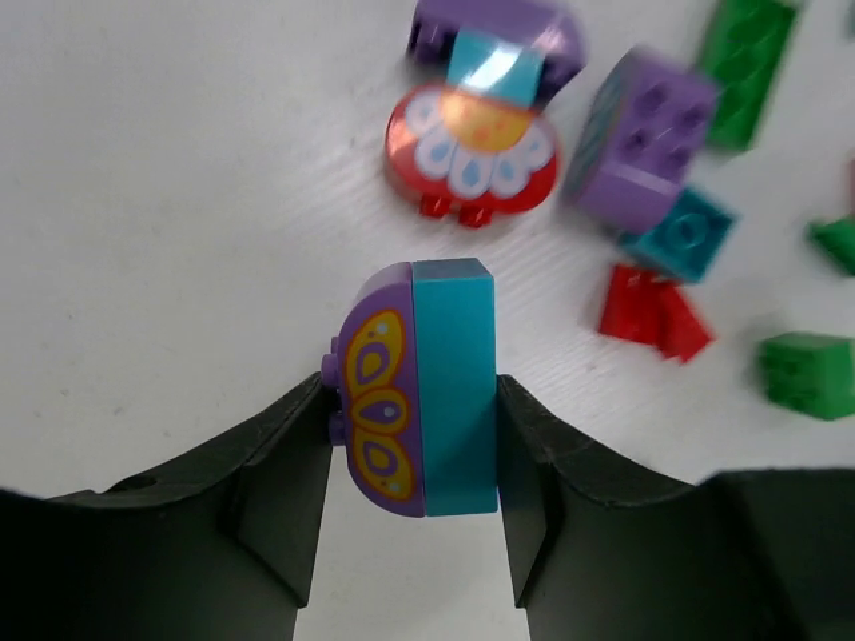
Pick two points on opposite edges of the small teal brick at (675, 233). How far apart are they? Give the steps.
Physical span ≈ 3.3 cm
Endpoints: (656, 267), (699, 194)
Span in the image = √((699 − 656)² + (267 − 194)²) = 85 px
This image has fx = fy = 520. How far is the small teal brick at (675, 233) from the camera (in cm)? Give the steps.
Depth = focal length × physical span ÷ span in the image = 520 × 3.3 ÷ 85 = 20.2 cm
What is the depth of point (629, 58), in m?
0.195
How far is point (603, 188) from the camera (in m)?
0.189
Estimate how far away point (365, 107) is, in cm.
20.8
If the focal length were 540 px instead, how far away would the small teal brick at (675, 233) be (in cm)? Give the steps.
Depth = focal length × physical span ÷ span in the image = 540 × 3.3 ÷ 85 = 21.0 cm
